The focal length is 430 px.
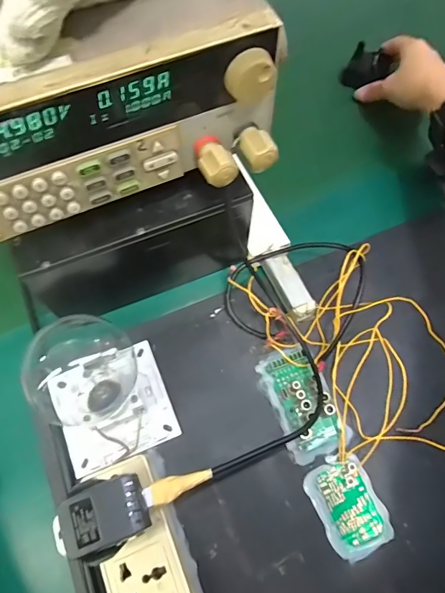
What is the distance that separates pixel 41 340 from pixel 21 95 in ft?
0.437

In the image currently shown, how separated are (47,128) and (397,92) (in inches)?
14.42

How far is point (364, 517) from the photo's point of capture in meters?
0.322

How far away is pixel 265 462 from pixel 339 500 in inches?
2.45

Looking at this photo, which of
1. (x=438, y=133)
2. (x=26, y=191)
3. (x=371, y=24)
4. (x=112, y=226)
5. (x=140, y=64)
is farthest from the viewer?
(x=371, y=24)

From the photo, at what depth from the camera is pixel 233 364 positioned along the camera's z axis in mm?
378

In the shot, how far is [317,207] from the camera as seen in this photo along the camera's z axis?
54.7cm

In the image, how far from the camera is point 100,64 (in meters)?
0.228

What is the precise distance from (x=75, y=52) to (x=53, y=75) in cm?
1.9

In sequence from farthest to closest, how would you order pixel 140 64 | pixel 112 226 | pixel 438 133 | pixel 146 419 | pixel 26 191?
1. pixel 438 133
2. pixel 146 419
3. pixel 112 226
4. pixel 26 191
5. pixel 140 64

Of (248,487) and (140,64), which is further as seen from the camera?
(248,487)

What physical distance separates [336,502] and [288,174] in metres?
0.398

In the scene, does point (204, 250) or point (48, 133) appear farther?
point (204, 250)

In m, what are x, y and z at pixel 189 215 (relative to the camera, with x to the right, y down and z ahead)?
(-0.025, -0.060, 0.323)

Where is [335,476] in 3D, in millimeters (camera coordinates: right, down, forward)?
(90, 143, 334)

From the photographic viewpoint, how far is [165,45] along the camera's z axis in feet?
0.766

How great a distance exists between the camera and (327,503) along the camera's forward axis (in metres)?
0.327

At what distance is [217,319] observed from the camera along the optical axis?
0.393m

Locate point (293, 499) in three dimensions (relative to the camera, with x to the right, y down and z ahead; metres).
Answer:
(0.056, 0.160, 0.330)

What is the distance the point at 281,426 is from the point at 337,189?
308 mm

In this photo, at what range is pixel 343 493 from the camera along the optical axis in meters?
0.330

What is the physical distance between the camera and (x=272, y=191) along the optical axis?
57.9 centimetres

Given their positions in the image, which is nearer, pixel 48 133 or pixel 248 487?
pixel 48 133
